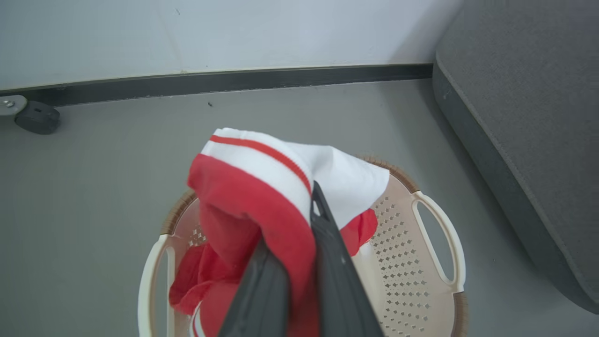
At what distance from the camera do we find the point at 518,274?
0.405 m

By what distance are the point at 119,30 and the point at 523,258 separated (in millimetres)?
832

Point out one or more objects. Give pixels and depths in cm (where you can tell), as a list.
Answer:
- black caster (38, 117)
- dark baseboard (234, 81): 47.4 cm

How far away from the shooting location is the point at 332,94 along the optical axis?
53.0cm

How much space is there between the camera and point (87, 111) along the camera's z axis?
0.424 m

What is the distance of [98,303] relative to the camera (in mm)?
298

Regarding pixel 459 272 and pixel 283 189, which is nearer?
pixel 283 189

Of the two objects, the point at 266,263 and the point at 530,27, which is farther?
the point at 530,27

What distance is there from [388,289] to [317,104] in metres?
0.390

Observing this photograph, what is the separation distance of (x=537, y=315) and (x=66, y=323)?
75.8cm

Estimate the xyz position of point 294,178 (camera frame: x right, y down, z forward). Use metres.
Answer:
(-0.003, 0.000, 0.082)

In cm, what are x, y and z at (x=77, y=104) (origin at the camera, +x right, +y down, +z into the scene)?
(-44.9, -14.7, 42.6)

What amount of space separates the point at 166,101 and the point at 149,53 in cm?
9.6

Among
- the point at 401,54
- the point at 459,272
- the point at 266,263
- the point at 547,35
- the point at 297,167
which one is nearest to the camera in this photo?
the point at 266,263

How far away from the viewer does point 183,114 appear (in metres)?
0.451

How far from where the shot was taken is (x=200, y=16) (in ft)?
1.169

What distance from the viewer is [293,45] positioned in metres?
0.439

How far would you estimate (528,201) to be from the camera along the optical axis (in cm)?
34.5
